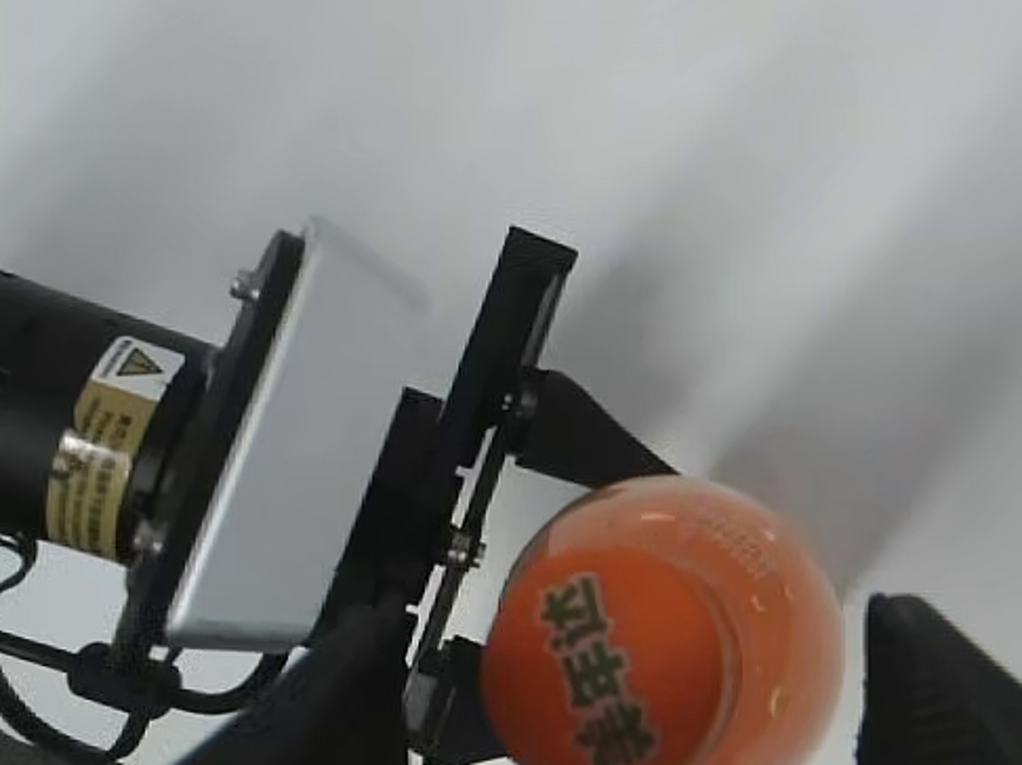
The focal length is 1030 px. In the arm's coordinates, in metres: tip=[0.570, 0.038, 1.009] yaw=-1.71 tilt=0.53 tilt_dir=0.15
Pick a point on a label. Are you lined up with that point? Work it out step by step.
Label: pixel (133, 373)
Spot straight below the gripper: (735, 593)
Offset right in the picture ≈ -0.132 m
Offset up in the picture ≈ 0.057 m
Picture right, in the arm's axes = (cos(yaw), sin(yaw)) = (cos(-1.71), sin(-1.71)) = (-0.139, -0.990)
Picture up, in the arm's axes = (-sin(yaw), cos(yaw)) = (0.990, -0.139)
Move = offset right × picture right + offset up × picture up = -0.132 × (-0.139, -0.990) + 0.057 × (0.990, -0.139) = (0.075, 0.123) m
Goal = tip + move = (0.570, 0.038) + (0.075, 0.123) = (0.645, 0.161) m
Distance to move = √(0.075² + 0.123²) = 0.144 m
Lined up (within 0.02 m)? 0.144 ≥ 0.02, so no
